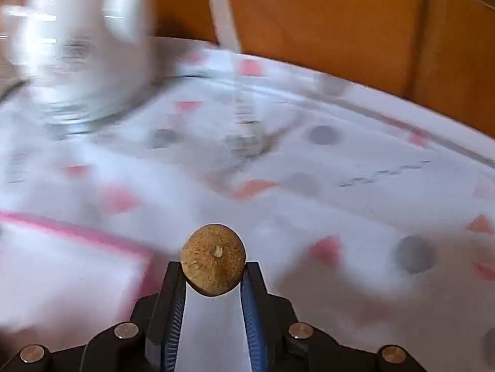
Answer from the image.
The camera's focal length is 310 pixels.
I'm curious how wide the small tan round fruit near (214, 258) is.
2.6 cm
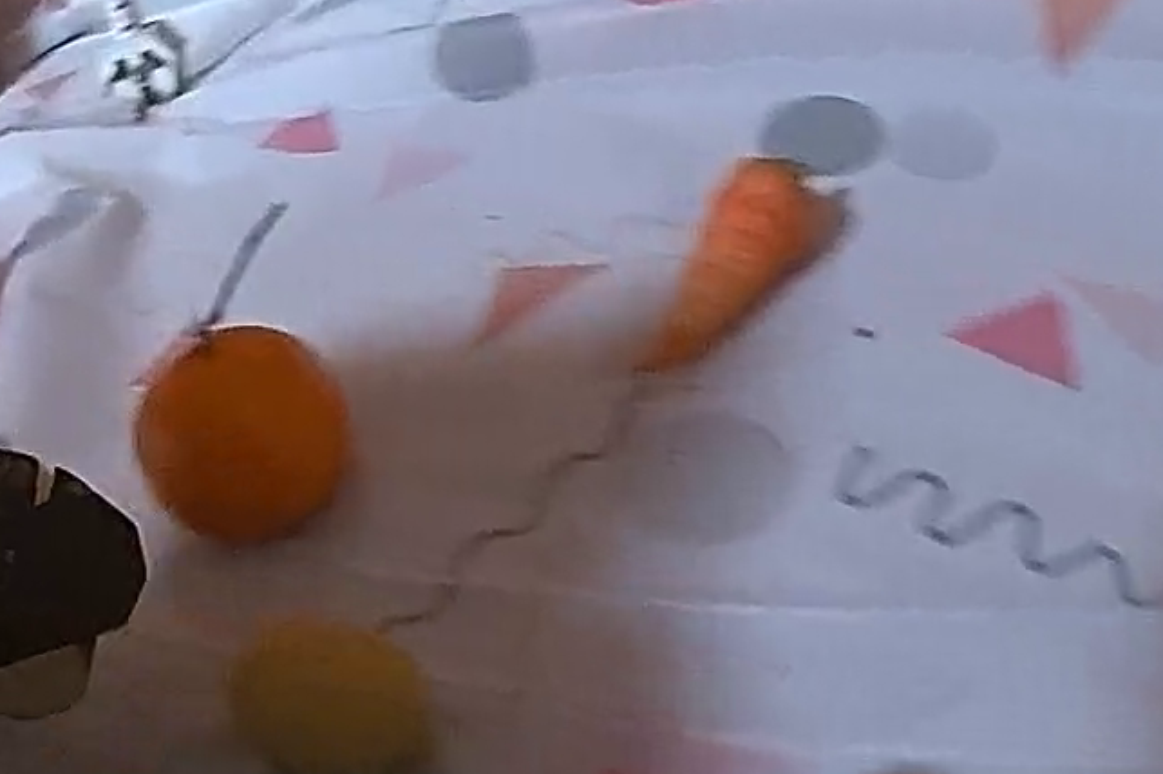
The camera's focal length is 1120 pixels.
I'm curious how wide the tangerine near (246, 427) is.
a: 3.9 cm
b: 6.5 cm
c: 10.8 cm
a
